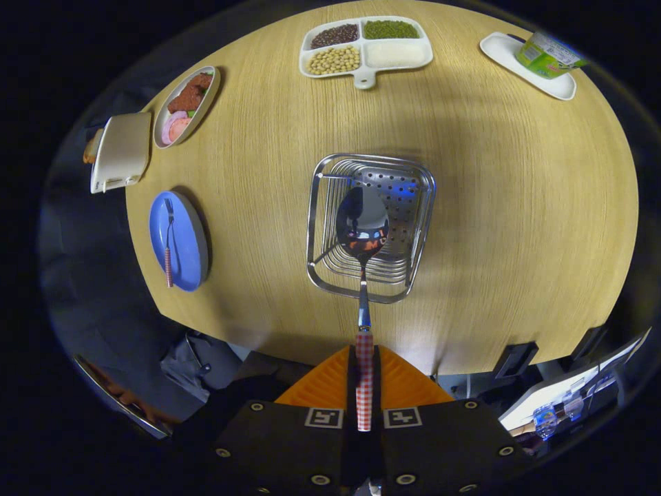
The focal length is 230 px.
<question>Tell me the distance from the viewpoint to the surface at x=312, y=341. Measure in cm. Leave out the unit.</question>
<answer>33</answer>
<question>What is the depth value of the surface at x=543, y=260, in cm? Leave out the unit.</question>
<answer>18</answer>
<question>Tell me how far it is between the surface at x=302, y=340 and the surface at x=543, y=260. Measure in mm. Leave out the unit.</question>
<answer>372</answer>
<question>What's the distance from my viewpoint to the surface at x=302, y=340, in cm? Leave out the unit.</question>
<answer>34</answer>
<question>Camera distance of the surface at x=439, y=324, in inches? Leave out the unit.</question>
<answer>10</answer>
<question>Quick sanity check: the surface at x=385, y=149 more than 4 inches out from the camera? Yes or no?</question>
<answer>Yes.</answer>
